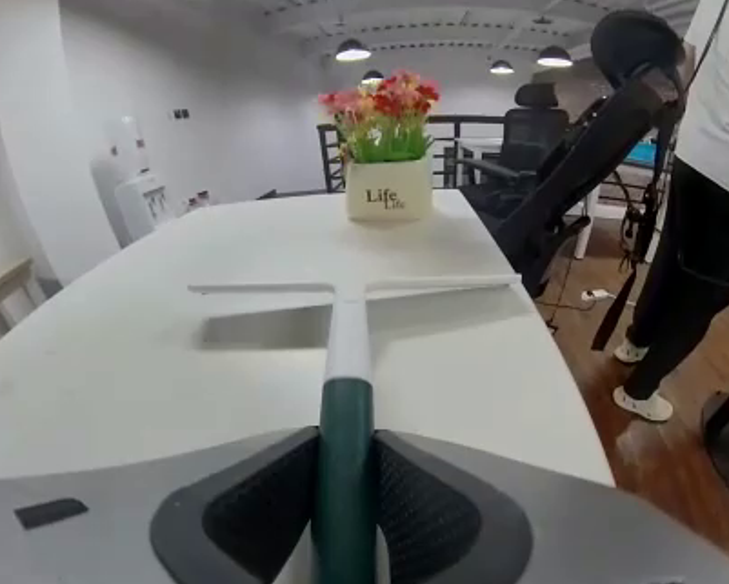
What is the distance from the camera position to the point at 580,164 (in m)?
0.41

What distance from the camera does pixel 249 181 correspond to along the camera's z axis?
11.595ft

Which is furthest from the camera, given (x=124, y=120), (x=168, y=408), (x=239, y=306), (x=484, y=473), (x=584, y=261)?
(x=584, y=261)

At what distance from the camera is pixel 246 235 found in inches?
15.47

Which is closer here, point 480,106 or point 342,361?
point 342,361

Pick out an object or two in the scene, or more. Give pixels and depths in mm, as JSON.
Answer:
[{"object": "squeegee", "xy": [344, 339], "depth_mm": 131}]

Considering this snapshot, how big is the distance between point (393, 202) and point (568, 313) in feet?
4.74

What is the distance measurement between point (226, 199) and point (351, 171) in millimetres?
3416

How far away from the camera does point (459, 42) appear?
368.5 centimetres

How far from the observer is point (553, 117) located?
139.6cm

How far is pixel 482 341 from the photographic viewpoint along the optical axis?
181 millimetres

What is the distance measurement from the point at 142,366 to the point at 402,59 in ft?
18.85

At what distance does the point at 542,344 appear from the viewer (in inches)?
6.76

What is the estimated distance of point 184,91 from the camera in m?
2.13

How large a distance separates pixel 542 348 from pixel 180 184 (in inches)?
125.03

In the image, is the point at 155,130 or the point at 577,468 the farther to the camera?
the point at 155,130

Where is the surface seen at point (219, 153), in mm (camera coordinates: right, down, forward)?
(-1748, -1676, 2839)

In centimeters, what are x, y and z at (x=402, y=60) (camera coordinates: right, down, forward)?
(73.1, -411.2, 399.9)
